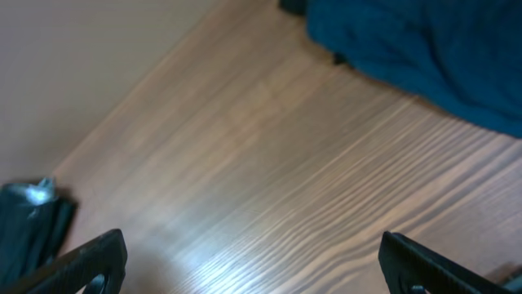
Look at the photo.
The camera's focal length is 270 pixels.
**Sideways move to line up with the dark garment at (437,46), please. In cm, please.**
23.8 cm to the right

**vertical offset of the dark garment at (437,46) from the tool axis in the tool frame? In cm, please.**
4.7 cm up

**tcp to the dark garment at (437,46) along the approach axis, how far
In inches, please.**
12.0 in

